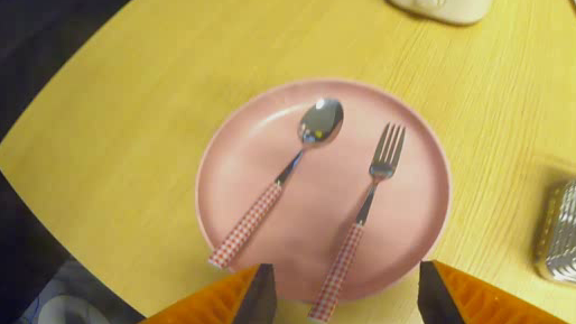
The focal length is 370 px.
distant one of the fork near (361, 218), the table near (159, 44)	The table
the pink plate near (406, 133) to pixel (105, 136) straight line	322 mm
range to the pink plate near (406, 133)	304 mm
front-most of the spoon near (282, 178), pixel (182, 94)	The spoon near (282, 178)
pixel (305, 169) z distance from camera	312 mm
